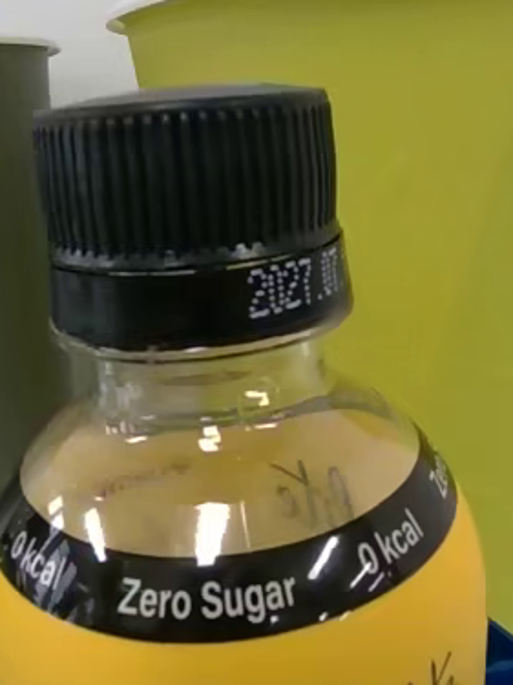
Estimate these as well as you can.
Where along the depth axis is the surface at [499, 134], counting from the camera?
Approximately 0.145 m.
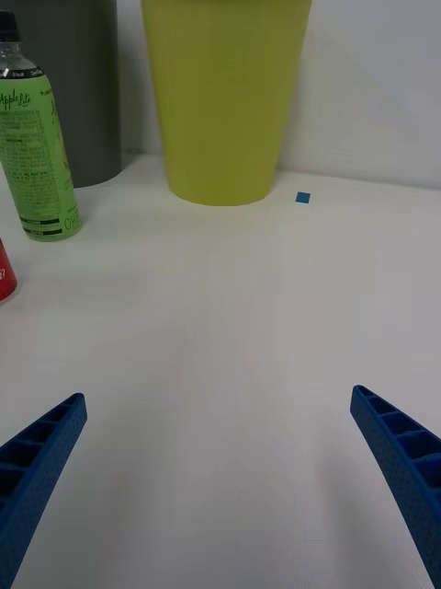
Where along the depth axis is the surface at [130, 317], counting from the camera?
Approximately 0.317 m.
